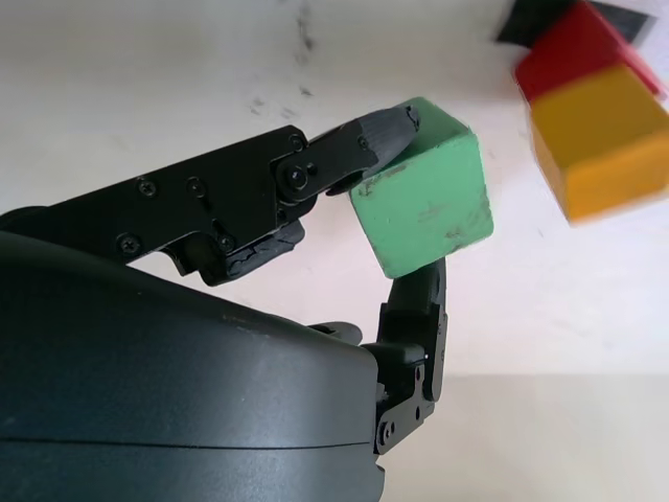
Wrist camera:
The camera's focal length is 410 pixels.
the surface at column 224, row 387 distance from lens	2.5in
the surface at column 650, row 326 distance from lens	21.8in
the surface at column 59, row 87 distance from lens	9.5in
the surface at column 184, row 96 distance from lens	9.8in
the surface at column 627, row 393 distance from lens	30.9in
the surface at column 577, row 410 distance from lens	30.6in
